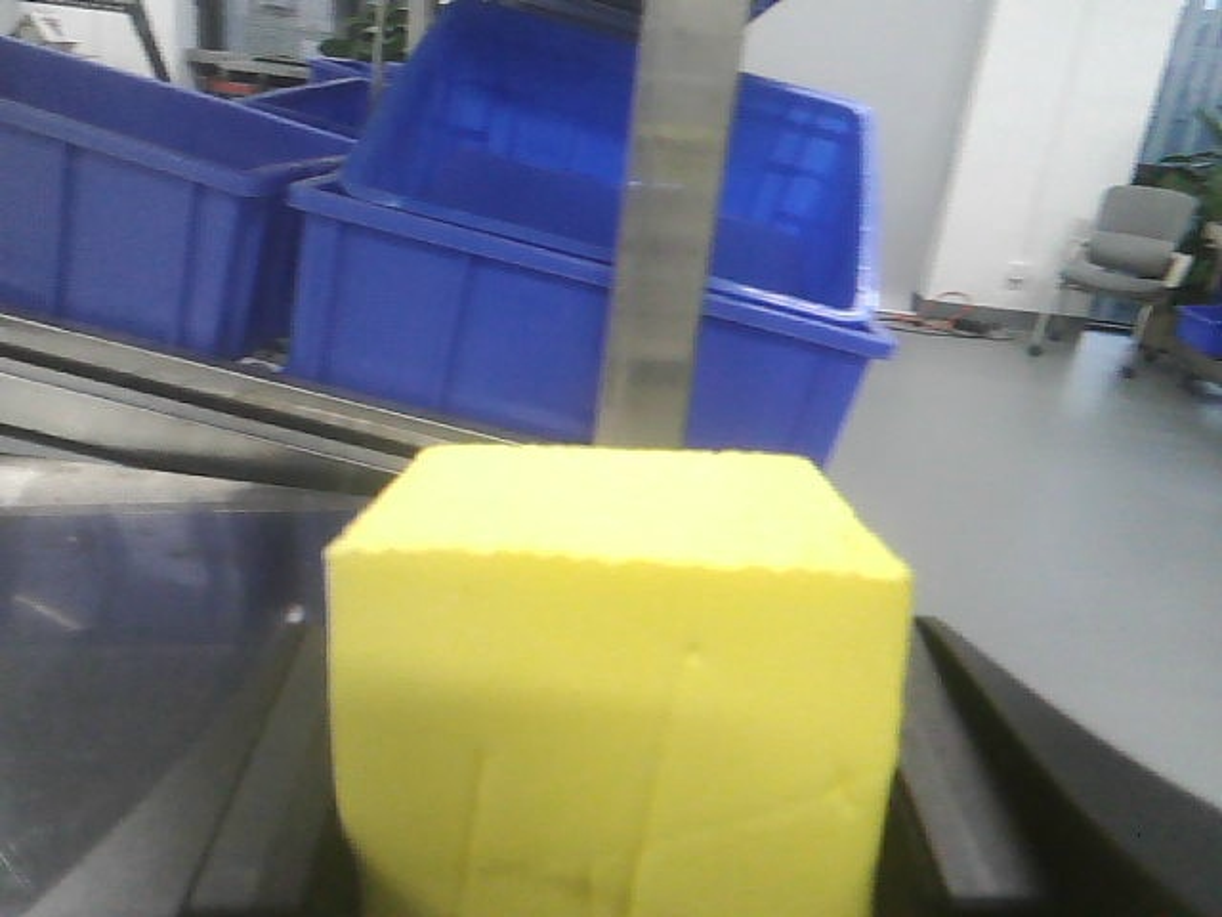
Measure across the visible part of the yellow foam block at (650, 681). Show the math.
Actual size ≈ 4.9 cm
Edges: (329, 681), (904, 681)
Size in the image = 904 - 329 = 575 px
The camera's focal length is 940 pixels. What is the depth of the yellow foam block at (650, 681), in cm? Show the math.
Depth = focal length × actual size / size in the image = 940 × 4.9 / 575 = 8.0 cm
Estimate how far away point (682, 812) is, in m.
0.08
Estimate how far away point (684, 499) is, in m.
0.09
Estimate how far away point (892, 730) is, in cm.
8.2
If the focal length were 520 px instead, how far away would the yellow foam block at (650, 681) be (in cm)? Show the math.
Depth = focal length × actual size / size in the image = 520 × 4.9 / 575 = 4.4 cm
